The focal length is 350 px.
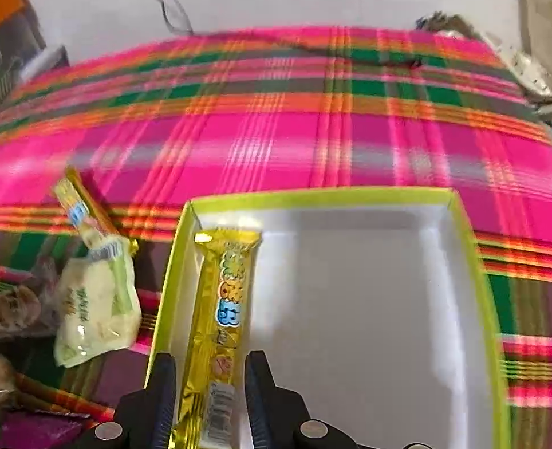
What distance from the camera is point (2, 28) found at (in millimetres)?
518

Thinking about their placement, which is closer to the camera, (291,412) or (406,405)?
(291,412)

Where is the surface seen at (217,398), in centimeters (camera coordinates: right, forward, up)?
(-2.4, 13.8, -7.5)

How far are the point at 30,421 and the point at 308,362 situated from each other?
0.482 ft

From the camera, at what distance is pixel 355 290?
18.3cm

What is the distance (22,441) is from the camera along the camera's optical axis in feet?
0.38

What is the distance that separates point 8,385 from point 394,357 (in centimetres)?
20.2

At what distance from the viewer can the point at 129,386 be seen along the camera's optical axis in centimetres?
16.4

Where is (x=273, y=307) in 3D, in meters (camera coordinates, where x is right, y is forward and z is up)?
(-0.001, 0.181, -0.043)

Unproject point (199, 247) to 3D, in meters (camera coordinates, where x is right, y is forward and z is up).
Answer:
(-0.041, 0.185, -0.012)

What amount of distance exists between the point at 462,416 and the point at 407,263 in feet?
0.29

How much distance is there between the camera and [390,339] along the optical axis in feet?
0.54

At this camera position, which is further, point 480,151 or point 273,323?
point 480,151

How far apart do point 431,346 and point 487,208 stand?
0.11 m

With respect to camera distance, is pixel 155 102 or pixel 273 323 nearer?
pixel 273 323

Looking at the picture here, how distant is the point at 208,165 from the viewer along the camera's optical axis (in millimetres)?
263

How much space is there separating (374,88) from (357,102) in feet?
0.10

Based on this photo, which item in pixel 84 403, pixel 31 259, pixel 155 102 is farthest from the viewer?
pixel 155 102

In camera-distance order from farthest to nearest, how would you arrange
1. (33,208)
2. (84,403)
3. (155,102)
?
(155,102) → (33,208) → (84,403)

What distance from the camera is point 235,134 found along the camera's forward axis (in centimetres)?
28.4

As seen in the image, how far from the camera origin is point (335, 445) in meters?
0.07

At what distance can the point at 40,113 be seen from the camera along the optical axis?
1.300 feet

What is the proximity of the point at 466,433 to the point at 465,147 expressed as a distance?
206 millimetres
